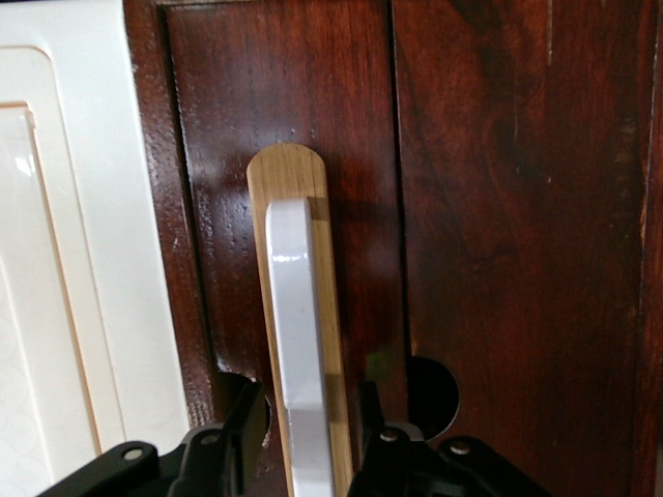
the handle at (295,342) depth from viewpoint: 132 mm.
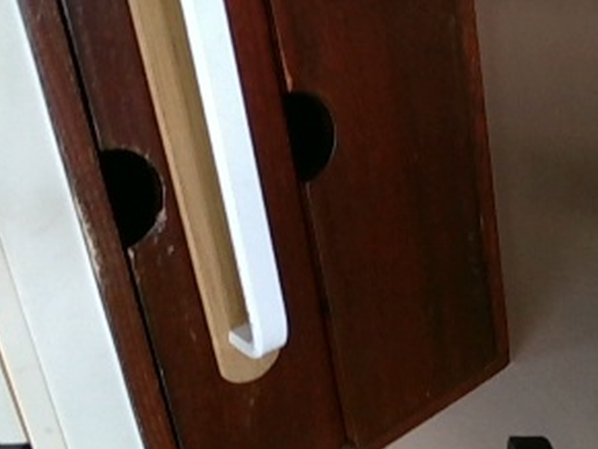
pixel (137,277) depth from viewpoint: 321 mm.
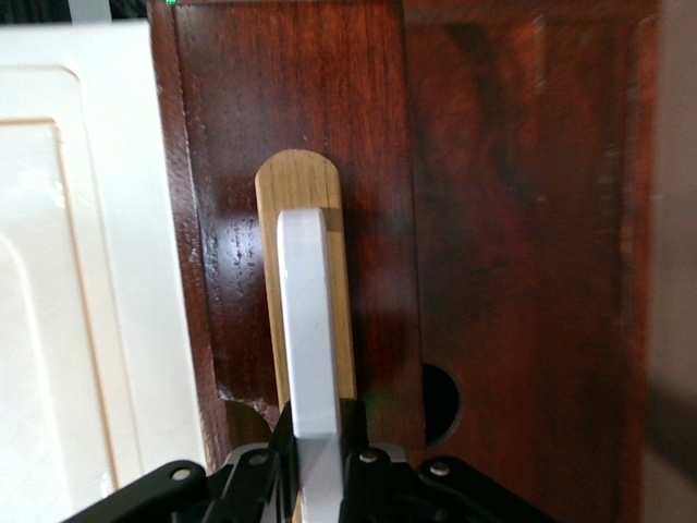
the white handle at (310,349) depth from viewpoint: 130 mm.
